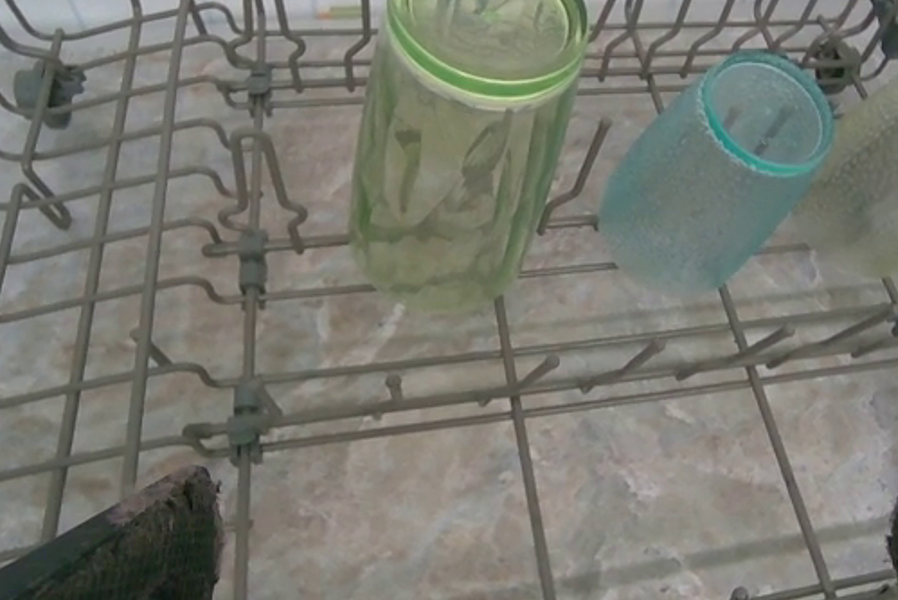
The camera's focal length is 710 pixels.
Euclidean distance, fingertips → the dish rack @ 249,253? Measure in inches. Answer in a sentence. The dish rack @ 249,253 sits 10.2 inches from the gripper's fingertips.
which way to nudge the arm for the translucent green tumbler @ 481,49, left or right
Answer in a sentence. For alignment with the translucent green tumbler @ 481,49, the direction of travel is left.
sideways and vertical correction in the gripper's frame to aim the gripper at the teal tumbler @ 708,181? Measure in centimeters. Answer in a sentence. The alignment correction needed for the teal tumbler @ 708,181 in the gripper frame is 5.8 centimeters right and 2.3 centimeters down.
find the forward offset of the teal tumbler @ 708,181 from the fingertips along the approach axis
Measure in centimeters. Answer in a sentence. The forward distance from the fingertips along the approach axis to the teal tumbler @ 708,181 is 18.0 centimeters.
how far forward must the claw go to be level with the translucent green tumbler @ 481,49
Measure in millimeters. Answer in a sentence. The along-axis distance from the fingertips to the translucent green tumbler @ 481,49 works out to 141 millimeters.
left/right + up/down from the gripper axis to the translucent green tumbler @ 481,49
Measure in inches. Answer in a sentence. To line the gripper up with the translucent green tumbler @ 481,49 in its own frame, it should move 0.8 inches left and 1.3 inches up.
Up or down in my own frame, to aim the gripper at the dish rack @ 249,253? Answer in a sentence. To aim directly at the dish rack @ 249,253, the end effector must shift, in its own frame, down.
